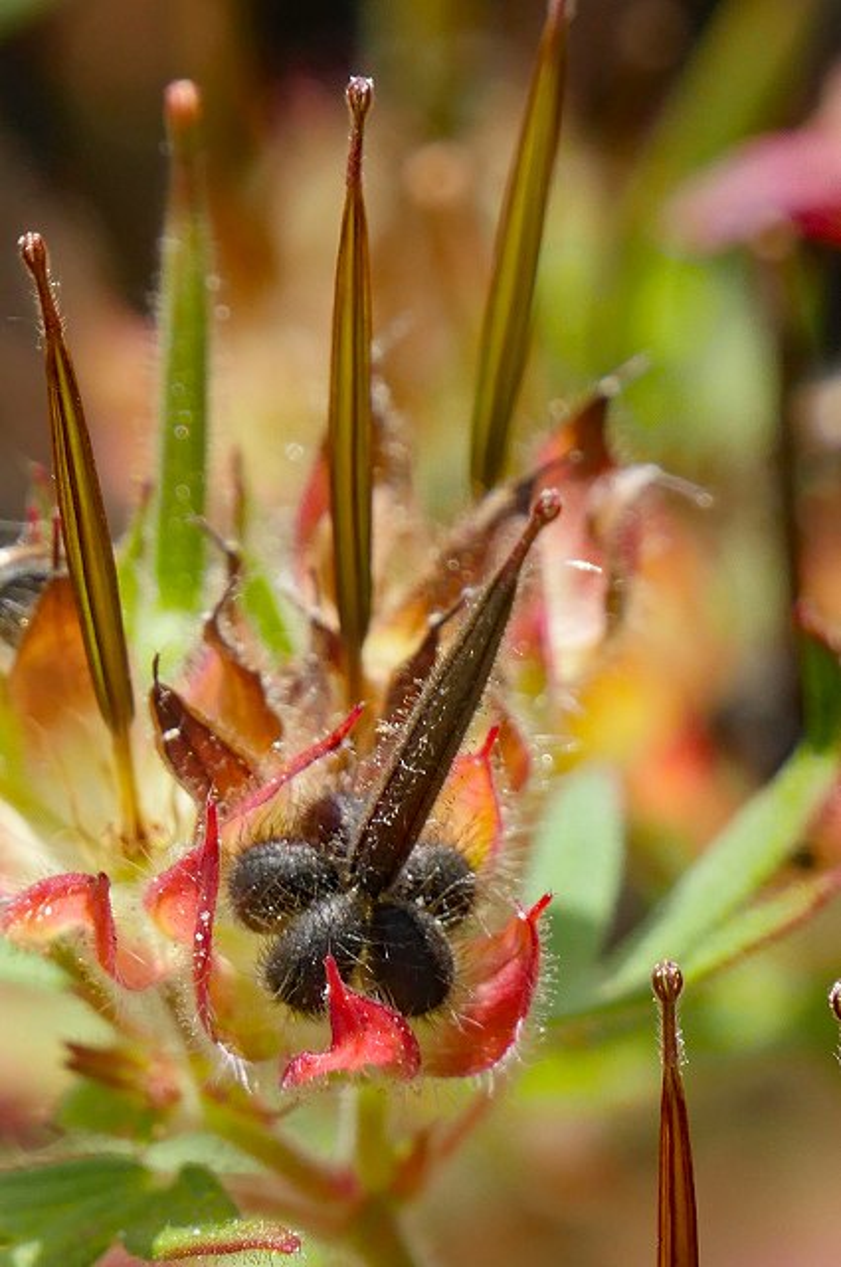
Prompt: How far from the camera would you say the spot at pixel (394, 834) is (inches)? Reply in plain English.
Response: The distance between the lens and the spot at pixel (394, 834) is 2.6 inches.

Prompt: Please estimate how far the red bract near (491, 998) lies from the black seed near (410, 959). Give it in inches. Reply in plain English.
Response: As the crow flies, the red bract near (491, 998) to the black seed near (410, 959) is 0.1 inches.

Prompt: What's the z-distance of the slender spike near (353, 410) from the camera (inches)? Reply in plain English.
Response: In this image, the depth of the slender spike near (353, 410) is roughly 2.8 inches.

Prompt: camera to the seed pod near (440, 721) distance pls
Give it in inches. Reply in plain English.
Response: In camera coordinates, the seed pod near (440, 721) has a depth of 2.6 inches.

